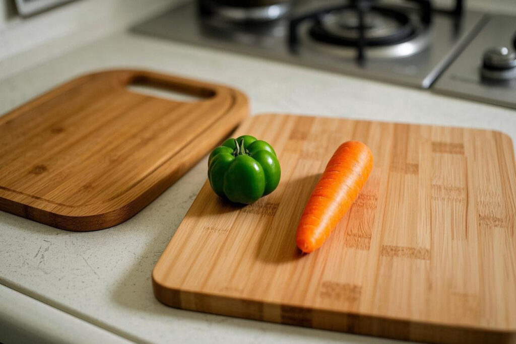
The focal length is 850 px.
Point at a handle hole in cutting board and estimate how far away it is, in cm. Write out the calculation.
Location: (169, 90)
Opposite edges: (127, 84), (214, 95)
Size in pixels = √((214 − 127)² + (95 − 84)²) = 88 px
Real size ≈ 10.6 cm
Distance = focal length × real size ÷ size in pixels = 850 × 10.6 ÷ 88 = 102.4 cm
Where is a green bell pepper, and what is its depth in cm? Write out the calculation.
Location: (243, 169)
Opposite edges: (208, 173), (279, 166)
Size in pixels = √((279 − 208)² + (173 − 166)²) = 71 px
Real size ≈ 6.7 cm
Distance = focal length × real size ÷ size in pixels = 850 × 6.7 ÷ 71 = 80.2 cm
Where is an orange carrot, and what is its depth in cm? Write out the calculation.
Location: (334, 194)
Opposite edges: (302, 250), (363, 144)
Size in pixels = √((363 − 302)² + (250 − 144)²) = 122 px
Real size ≈ 11.3 cm
Distance = focal length × real size ÷ size in pixels = 850 × 11.3 ÷ 122 = 78.7 cm
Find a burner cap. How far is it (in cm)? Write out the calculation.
Location: (373, 26)
Opposite edges: (310, 27), (413, 26)
Size in pixels = √((413 − 310)² + (27 − 26)²) = 103 px
Real size ≈ 13.4 cm
Distance = focal length × real size ÷ size in pixels = 850 × 13.4 ÷ 103 = 110.6 cm
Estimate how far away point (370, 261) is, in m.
0.73
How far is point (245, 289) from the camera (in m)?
0.71
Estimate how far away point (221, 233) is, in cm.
76.7
